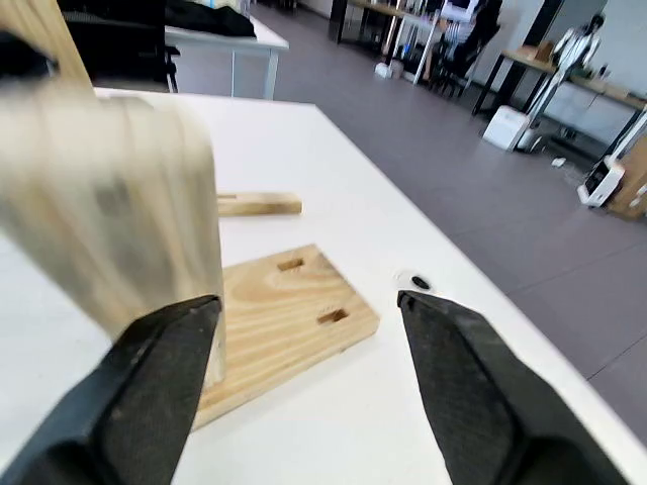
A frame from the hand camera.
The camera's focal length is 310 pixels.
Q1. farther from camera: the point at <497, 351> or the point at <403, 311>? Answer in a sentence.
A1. The point at <403, 311> sits farther back.

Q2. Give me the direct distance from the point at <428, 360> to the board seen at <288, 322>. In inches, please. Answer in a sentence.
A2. It comes to 7.5 inches.

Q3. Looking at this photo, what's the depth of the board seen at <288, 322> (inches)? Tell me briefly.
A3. Looks like 10.4 inches.

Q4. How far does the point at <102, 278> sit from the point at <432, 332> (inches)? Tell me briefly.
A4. Looks like 4.1 inches.

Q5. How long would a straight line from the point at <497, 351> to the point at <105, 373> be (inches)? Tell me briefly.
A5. Close to 3.0 inches.

